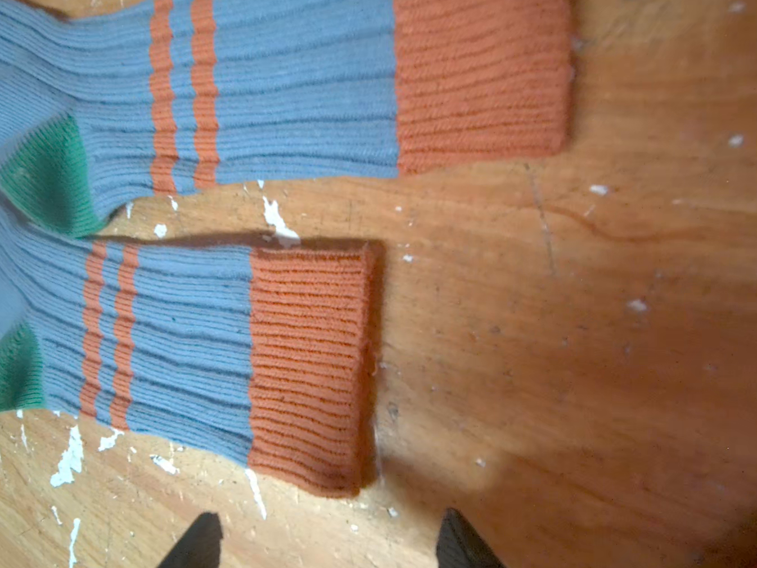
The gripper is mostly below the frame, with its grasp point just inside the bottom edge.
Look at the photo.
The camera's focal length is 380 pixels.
the argyle sock at x=201, y=89 vertical alignment error from the tool axis, hand camera:
up: 95 millimeters
the argyle sock at x=201, y=89 left or right of hand:
left
tool tip to the argyle sock at x=201, y=89 along axis:
82 millimeters
